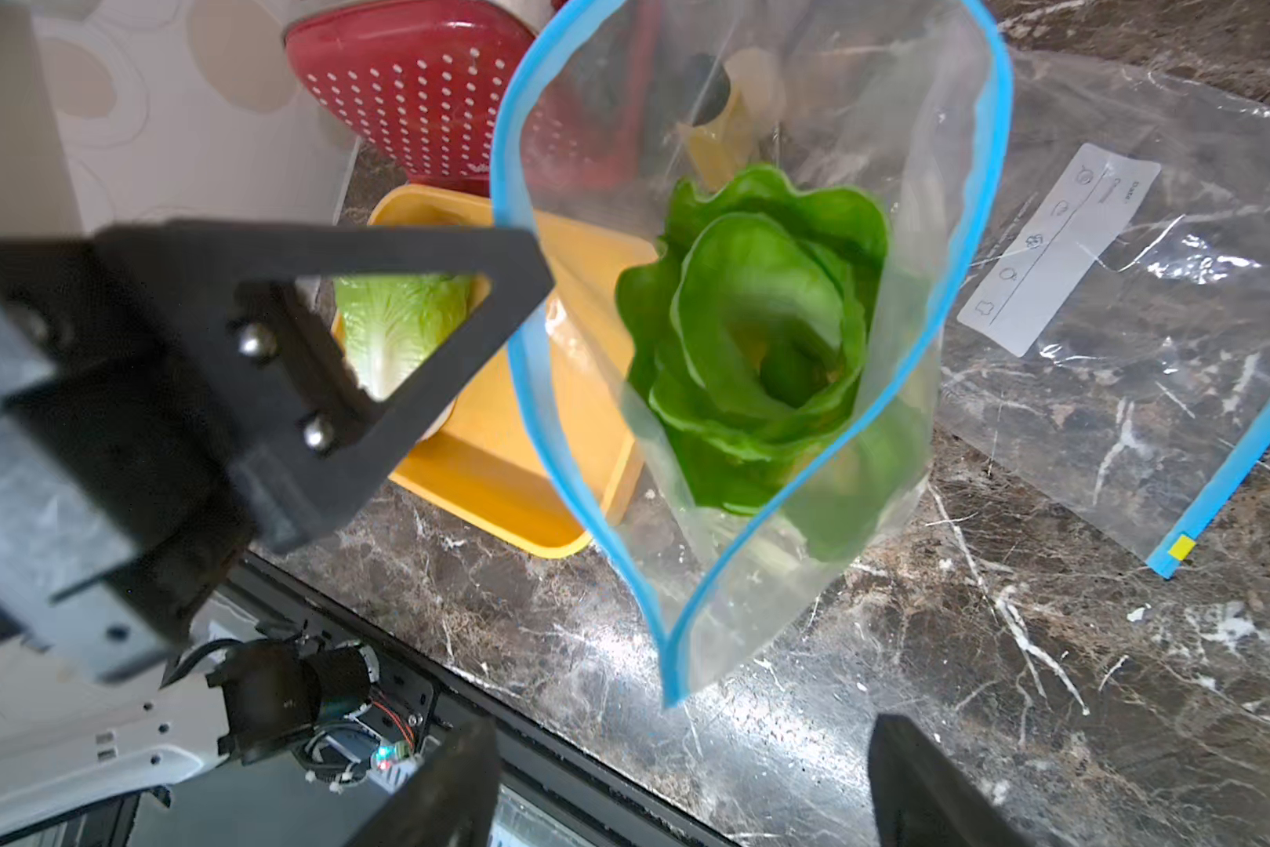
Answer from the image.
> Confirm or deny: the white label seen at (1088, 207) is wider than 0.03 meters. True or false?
true
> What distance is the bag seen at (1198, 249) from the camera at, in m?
about 0.348 meters
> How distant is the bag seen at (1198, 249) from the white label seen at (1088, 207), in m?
about 0.070 meters
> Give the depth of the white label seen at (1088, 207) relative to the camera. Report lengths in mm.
about 371 millimeters
